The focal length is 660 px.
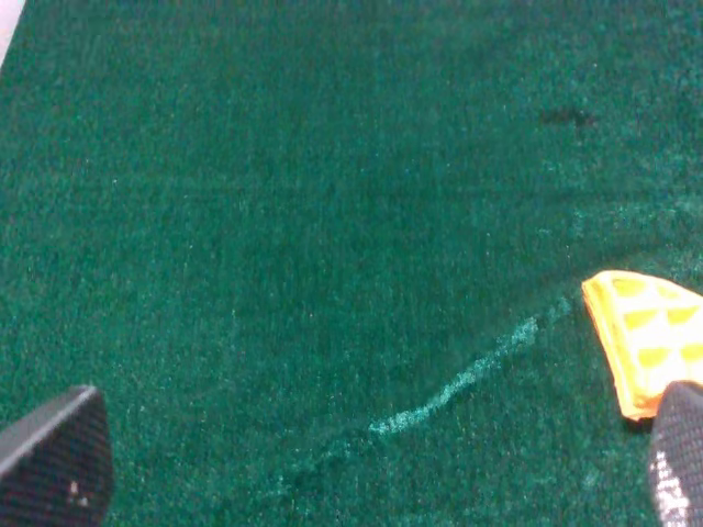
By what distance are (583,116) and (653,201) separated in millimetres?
84

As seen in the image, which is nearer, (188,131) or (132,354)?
(132,354)

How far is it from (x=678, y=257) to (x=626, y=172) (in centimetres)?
7.2

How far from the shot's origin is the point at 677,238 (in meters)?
0.437

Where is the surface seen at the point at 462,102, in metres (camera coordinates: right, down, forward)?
(0.078, -0.123, 0.499)

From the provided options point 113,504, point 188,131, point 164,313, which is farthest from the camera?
point 188,131

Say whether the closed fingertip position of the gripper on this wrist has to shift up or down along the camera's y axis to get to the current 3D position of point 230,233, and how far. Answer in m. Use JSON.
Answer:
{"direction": "up", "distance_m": 0.052}

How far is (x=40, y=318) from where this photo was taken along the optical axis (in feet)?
1.304

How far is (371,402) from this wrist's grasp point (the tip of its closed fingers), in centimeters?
25.5

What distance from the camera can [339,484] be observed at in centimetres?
35.1

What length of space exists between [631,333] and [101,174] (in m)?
0.349

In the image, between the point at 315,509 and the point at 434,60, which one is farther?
the point at 434,60

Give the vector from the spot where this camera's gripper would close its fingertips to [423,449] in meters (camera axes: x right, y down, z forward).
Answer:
(0.032, 0.069, 0.238)

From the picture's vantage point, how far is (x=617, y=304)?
14.74 inches

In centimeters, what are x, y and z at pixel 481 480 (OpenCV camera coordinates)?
(6.5, 11.3, 35.4)

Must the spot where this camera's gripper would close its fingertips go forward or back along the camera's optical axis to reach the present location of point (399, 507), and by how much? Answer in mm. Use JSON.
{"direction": "forward", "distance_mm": 222}

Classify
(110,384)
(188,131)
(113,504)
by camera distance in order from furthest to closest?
(188,131)
(110,384)
(113,504)

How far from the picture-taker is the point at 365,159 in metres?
0.467

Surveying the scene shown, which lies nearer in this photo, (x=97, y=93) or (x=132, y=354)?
(x=132, y=354)

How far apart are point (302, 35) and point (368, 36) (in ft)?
0.172

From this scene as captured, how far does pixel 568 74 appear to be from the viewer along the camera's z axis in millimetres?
517

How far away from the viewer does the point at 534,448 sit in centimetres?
36.3

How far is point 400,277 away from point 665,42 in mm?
312

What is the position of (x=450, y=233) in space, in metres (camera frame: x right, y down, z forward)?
(0.061, -0.022, 0.436)

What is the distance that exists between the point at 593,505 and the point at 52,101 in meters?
0.444

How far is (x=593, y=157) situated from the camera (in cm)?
47.3

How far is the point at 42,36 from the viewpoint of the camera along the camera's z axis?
0.523 metres
